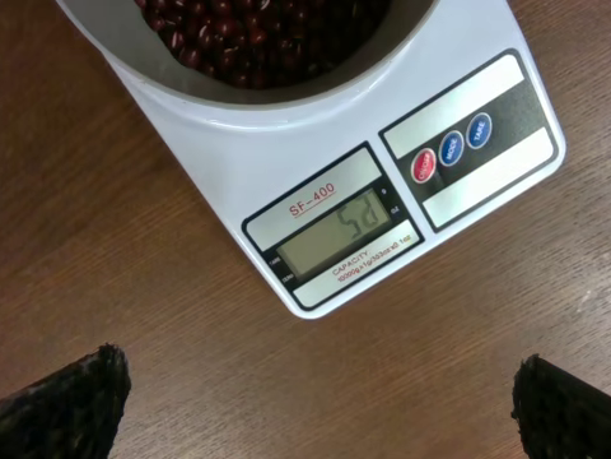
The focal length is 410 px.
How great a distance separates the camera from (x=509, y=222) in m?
0.207

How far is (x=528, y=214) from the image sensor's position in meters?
0.206

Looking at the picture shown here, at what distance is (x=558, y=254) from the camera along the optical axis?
0.689ft

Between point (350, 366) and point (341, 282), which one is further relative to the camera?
point (350, 366)

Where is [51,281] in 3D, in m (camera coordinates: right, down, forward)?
(-0.131, 0.027, 0.221)

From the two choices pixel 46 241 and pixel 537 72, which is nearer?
pixel 537 72

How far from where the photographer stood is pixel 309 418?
23.3 centimetres

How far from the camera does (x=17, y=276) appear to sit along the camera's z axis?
0.221 m

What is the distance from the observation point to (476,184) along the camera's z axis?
188mm

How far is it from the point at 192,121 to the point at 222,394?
148mm

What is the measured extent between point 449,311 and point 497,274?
1.25 inches

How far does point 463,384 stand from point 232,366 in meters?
0.130

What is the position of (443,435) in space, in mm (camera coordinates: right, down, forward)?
(80, 119, 234)

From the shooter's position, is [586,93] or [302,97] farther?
[586,93]

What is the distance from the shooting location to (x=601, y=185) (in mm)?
202

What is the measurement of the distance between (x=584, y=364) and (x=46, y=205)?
0.300 metres

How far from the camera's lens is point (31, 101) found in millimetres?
203

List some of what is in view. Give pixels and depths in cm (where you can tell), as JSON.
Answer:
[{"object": "display", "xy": [349, 236], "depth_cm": 19.3}, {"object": "bowl", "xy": [177, 88]}]
